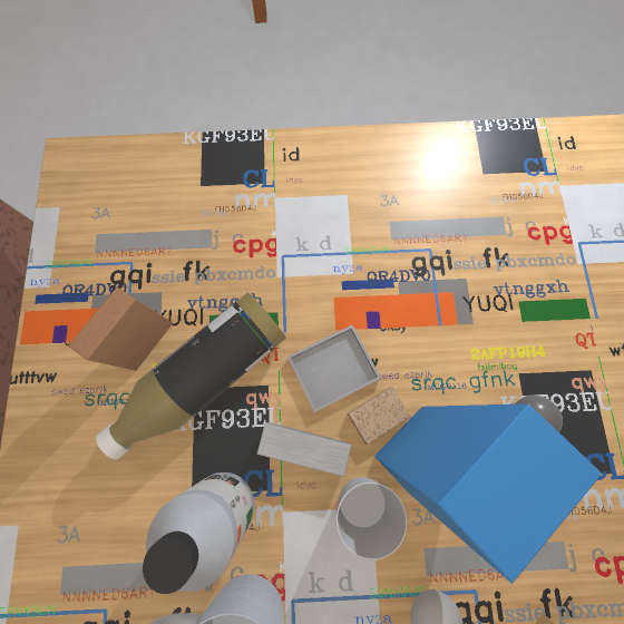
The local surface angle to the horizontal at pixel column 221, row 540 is 57 degrees.
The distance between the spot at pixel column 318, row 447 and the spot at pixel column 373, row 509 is 8.2 centimetres.
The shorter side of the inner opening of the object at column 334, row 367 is 5.6 centimetres.
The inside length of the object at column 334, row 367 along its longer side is 7.0 centimetres.
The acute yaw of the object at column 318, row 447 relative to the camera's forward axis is 76 degrees.
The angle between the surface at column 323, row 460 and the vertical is 90 degrees.
